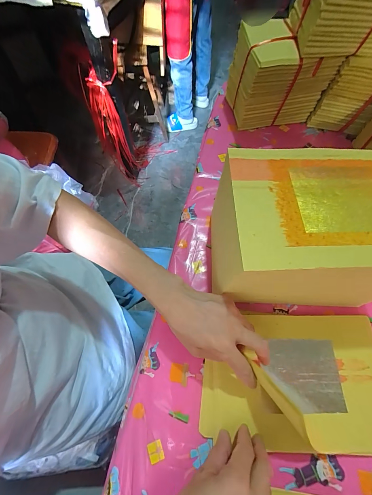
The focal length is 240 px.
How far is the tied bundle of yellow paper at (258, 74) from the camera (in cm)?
48.8
